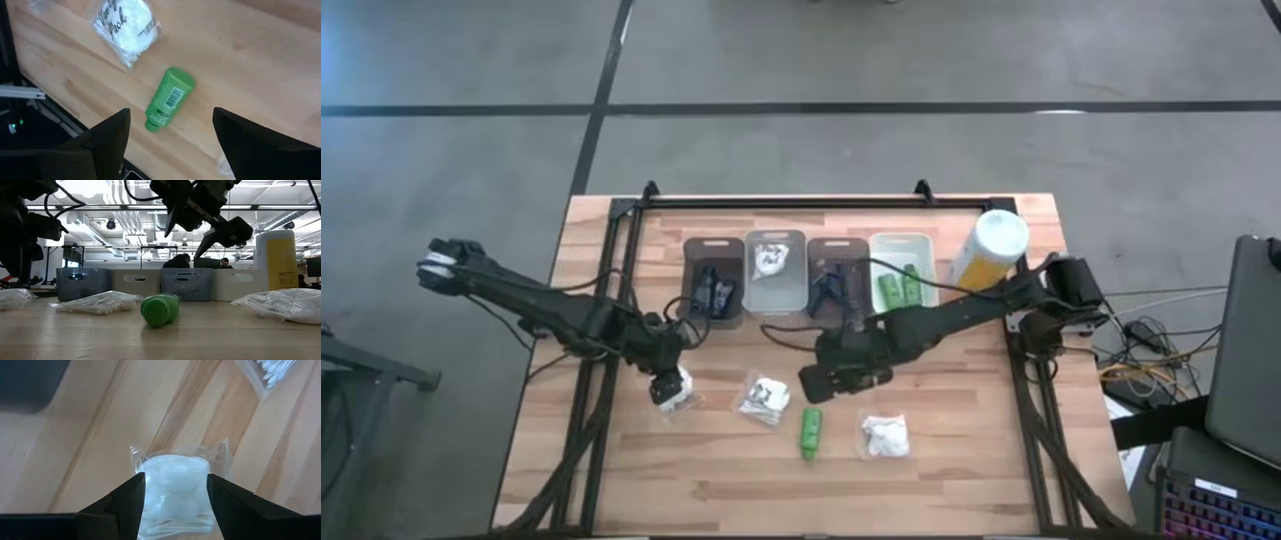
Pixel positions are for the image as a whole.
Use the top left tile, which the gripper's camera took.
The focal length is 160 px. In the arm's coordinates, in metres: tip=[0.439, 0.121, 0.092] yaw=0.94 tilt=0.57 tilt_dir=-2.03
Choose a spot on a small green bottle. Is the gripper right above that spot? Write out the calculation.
Small green bottle: pixel (168, 100)
Where the gripper would land: (215, 75)
Error right in the picture ≈ -0.041 m
Error up in the picture ≈ -0.030 m
Picture right, in the arm's axes = (cos(yaw), sin(yaw)) = (cos(0.94), sin(0.94)) = (0.590, 0.808)
Picture up, in the arm's axes = (-sin(yaw), cos(yaw)) = (-0.808, 0.590)
Move = error right × picture right + error up × picture up = -0.041 × (0.590, 0.808) + (-0.030) × (-0.808, 0.590) = (0.000, -0.051) m
Target = tip + move = (0.439, 0.121) + (0.000, -0.051) = (0.439, 0.070) m
Length of the move = √(0.000² + (-0.051)²) = 0.051 m
Lined up (within 0.02 m)? 0.051 ≥ 0.02, so no
